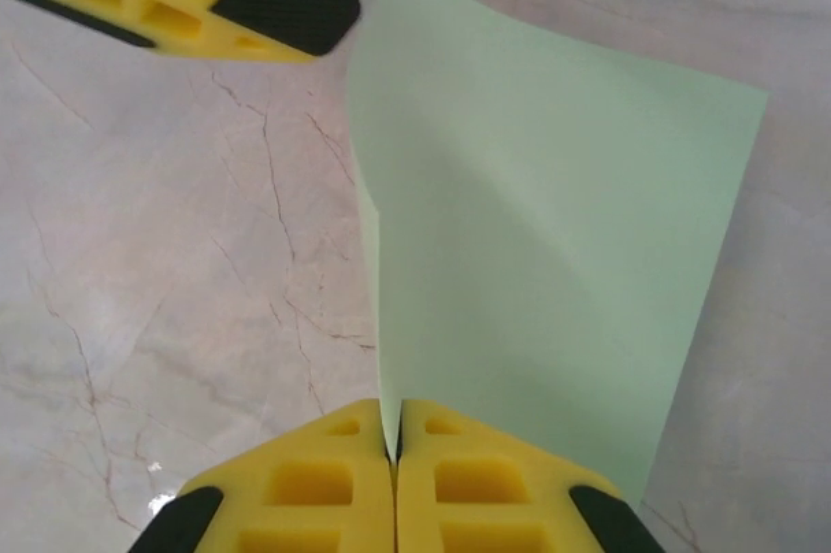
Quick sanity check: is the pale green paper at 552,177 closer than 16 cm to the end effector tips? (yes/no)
Yes.
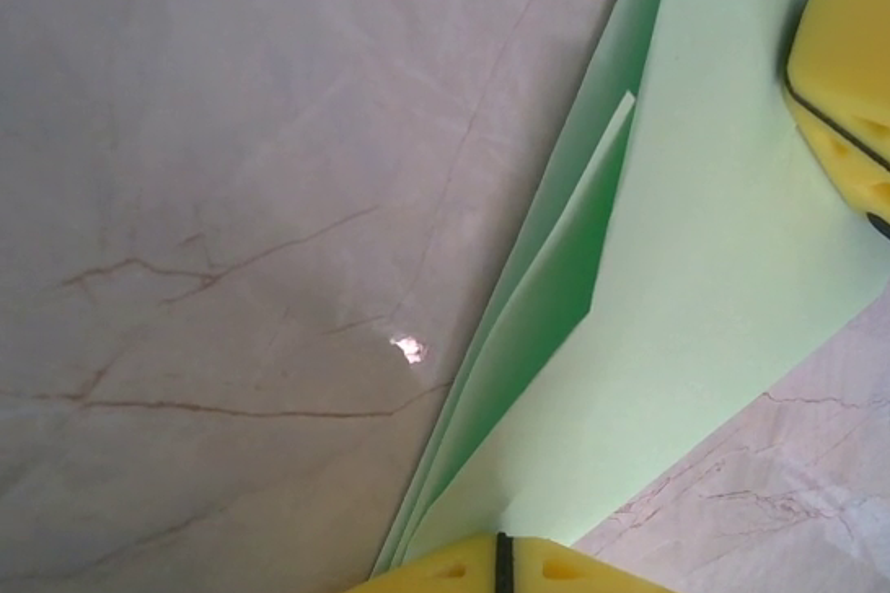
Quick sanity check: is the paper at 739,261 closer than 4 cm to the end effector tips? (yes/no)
No.
